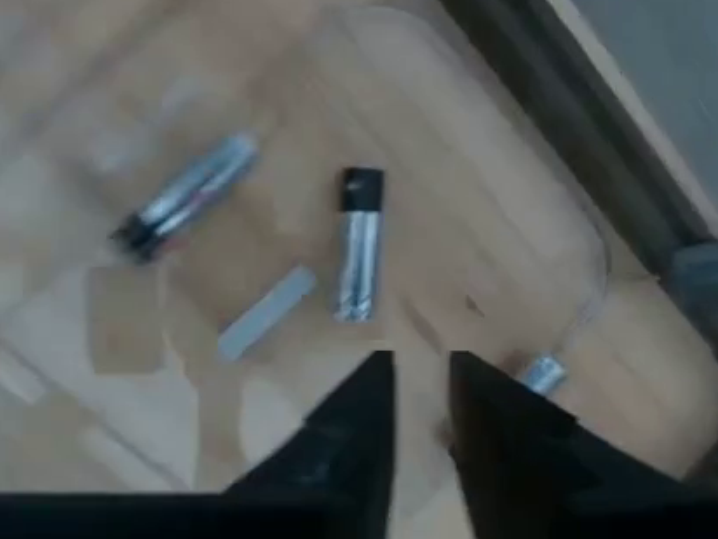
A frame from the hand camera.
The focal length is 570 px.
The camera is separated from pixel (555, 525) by 5.7 cm.
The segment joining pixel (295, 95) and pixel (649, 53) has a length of 13.4 cm.
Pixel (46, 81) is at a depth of 17.4 cm.
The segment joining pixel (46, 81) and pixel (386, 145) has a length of 10.9 cm.
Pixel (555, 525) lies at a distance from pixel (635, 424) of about 19.9 cm.
